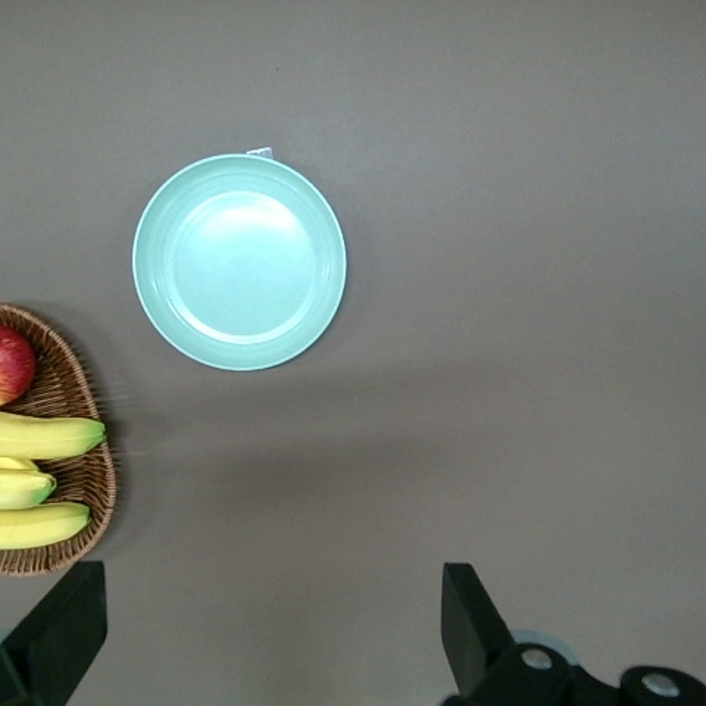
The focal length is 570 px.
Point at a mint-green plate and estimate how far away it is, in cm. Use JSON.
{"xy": [240, 253], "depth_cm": 54.2}
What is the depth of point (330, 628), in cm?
61.4
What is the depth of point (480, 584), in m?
0.136
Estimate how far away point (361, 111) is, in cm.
52.7
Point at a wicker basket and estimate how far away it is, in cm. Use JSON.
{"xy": [61, 390], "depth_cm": 54.9}
